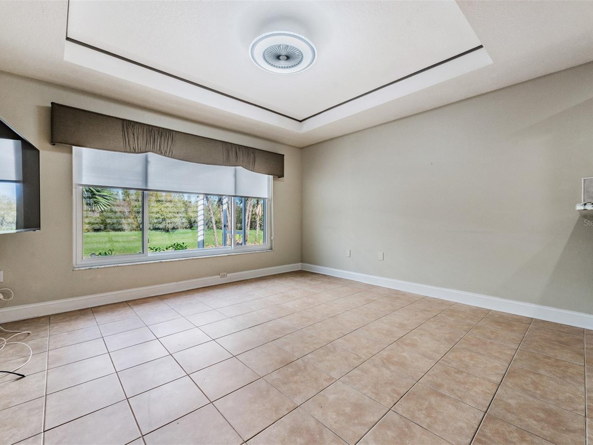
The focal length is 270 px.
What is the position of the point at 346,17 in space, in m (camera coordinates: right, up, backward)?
(0.40, 1.63, -2.17)

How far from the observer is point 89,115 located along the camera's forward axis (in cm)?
291

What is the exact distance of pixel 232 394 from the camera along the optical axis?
158cm

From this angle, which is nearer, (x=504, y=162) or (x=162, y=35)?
(x=162, y=35)

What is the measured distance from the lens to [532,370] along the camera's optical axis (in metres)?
1.89

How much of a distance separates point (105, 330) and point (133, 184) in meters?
1.77

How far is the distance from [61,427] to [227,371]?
862mm

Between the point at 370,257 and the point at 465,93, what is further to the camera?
the point at 370,257

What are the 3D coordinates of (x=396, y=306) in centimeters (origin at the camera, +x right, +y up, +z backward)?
(117, -98, -320)

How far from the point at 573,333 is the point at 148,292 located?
4.49 m

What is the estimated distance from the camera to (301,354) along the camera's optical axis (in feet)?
6.72

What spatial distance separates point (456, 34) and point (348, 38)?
94cm

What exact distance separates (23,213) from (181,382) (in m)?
2.02

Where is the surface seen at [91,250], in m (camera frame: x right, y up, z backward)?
(-2.42, -0.33, -3.11)

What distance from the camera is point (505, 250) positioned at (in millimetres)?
3032

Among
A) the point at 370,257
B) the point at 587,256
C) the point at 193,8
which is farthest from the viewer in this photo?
the point at 370,257

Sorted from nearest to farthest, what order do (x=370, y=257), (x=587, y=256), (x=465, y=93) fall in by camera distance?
(x=587, y=256)
(x=465, y=93)
(x=370, y=257)

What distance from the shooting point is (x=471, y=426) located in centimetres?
139

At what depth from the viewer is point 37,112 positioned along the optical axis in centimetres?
270

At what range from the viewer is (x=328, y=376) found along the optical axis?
177 centimetres

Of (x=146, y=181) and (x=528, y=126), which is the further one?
(x=146, y=181)

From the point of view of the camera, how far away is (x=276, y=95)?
3508mm

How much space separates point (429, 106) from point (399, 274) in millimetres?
2258
